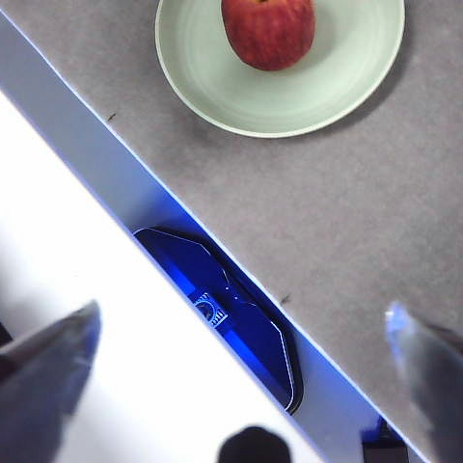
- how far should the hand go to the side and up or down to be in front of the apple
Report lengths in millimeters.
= right 15, up 93
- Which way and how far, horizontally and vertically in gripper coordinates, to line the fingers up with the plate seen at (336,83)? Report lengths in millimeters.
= right 73, up 55
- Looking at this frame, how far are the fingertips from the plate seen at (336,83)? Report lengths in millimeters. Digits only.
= 278
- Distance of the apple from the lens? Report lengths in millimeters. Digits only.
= 304
